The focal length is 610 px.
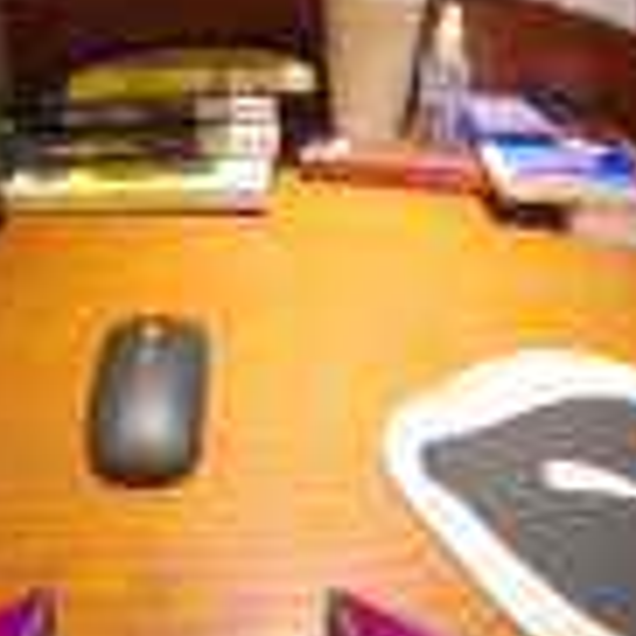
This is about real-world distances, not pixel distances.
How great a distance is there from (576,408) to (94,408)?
266 millimetres

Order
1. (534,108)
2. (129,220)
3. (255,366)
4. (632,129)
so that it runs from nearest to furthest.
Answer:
(255,366) → (129,220) → (534,108) → (632,129)

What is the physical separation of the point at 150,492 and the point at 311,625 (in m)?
0.098

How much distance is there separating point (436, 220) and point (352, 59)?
153 mm

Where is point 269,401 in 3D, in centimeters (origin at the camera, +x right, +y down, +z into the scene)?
(-2.5, 4.4, 32.0)

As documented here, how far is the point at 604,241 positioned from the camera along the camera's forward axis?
1.617 feet

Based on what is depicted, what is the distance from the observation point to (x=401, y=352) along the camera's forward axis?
35.9cm

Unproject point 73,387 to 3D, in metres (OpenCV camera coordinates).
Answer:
(-0.132, 0.038, 0.313)

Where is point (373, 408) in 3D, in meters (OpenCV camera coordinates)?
(0.031, 0.047, 0.322)

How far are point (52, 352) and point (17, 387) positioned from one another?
0.108ft

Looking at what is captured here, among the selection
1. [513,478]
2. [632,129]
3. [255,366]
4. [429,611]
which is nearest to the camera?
[429,611]

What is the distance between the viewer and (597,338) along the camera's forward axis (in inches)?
15.27

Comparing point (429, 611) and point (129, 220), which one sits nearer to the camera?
point (429, 611)

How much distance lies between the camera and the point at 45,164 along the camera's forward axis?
466mm

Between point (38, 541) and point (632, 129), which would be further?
point (632, 129)

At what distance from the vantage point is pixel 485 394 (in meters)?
0.334

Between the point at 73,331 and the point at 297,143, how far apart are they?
0.909 ft

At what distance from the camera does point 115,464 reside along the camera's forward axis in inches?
10.36

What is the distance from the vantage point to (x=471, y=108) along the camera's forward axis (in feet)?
1.900

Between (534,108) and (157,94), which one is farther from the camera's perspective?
(534,108)

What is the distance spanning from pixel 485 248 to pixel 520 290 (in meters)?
0.054

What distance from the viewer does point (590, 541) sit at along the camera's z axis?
26.2 centimetres

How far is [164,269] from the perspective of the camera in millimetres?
405
